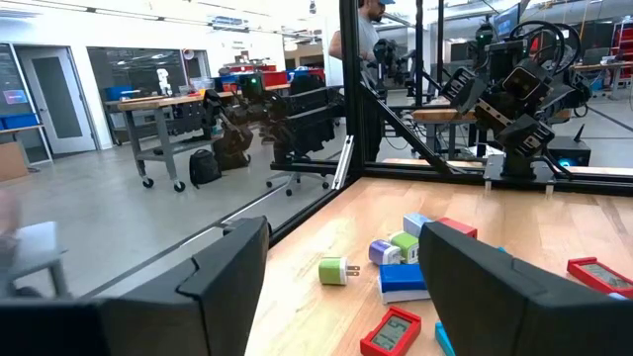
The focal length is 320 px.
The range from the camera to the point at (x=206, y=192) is 341.5 centimetres.
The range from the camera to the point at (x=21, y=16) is 436.2 centimetres.
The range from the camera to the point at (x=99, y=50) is 486.7 centimetres.
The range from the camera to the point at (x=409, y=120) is 208.4 centimetres.
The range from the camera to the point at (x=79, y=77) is 481.2 centimetres.
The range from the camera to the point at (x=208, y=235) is 247.0 centimetres.
